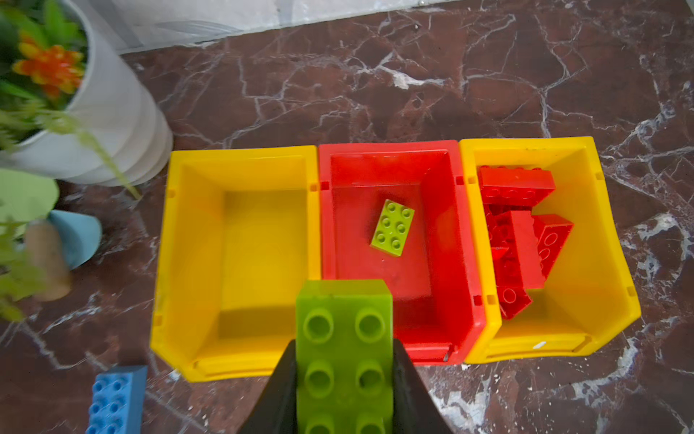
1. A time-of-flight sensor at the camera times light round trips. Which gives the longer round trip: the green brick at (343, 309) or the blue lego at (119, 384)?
the blue lego
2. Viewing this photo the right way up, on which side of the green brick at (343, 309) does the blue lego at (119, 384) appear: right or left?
left
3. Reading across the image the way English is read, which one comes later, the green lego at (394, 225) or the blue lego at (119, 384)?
the green lego
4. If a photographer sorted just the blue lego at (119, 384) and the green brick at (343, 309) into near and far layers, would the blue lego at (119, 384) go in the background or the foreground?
the background
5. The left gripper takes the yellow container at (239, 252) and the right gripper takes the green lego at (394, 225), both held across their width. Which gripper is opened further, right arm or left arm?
left arm
